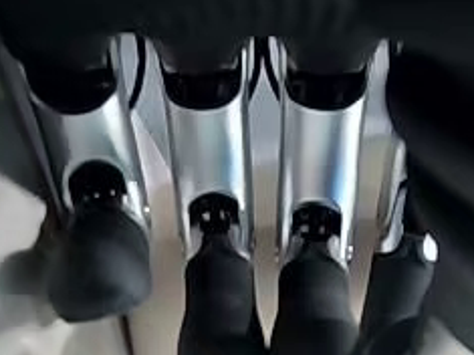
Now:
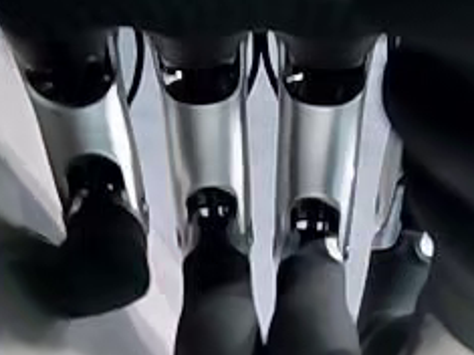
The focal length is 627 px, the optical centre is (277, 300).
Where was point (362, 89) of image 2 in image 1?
on the gripper
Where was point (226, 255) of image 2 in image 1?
on the gripper
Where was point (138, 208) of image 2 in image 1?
on the gripper
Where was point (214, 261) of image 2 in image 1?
on the gripper
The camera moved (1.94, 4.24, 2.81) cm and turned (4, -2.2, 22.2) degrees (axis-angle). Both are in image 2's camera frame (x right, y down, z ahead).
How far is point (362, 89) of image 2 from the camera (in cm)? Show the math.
Match in image 1: it moves with the camera, so can't triangulate
Depth ≈ 12.1 cm
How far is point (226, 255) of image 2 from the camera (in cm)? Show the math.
Match in image 1: it moves with the camera, so can't triangulate
Depth ≈ 13.8 cm
